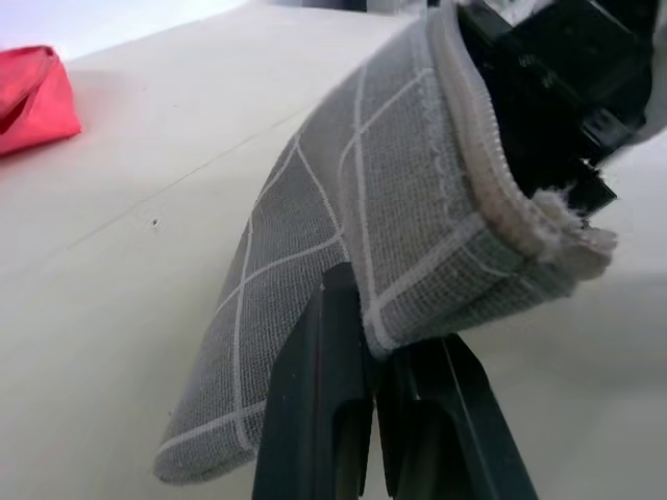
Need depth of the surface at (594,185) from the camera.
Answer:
13.2cm.
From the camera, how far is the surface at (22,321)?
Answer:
20.5cm.
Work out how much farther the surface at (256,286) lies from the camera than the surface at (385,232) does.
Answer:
5.0cm.
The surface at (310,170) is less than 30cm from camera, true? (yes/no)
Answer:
Yes.
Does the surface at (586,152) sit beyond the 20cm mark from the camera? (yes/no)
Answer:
No.
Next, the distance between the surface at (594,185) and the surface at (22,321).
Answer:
25.6cm.
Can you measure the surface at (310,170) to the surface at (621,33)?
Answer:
9.4cm.
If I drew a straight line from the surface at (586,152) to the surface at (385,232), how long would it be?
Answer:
8.9cm.
